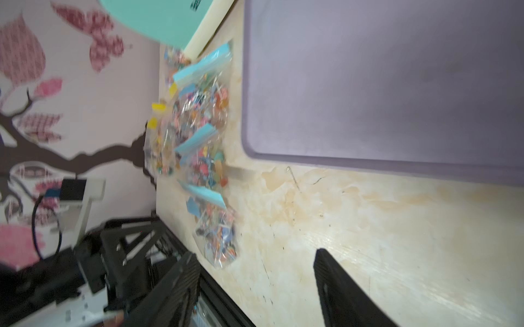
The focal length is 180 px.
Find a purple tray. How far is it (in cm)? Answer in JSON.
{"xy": [386, 85], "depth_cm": 16.2}
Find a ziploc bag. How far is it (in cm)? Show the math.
Position in the image: (213, 234)
Endpoints: (204, 187), (225, 266)
Size in the image = √((225 − 204)² + (266 − 187)²) = 82 px
Physical size ≈ 14.5 cm
Depth = focal length × physical size ÷ size in the image = 180 × 14.5 ÷ 82 = 31.8 cm
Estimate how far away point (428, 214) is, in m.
0.144
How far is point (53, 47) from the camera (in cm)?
50.5
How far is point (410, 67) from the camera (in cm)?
15.0
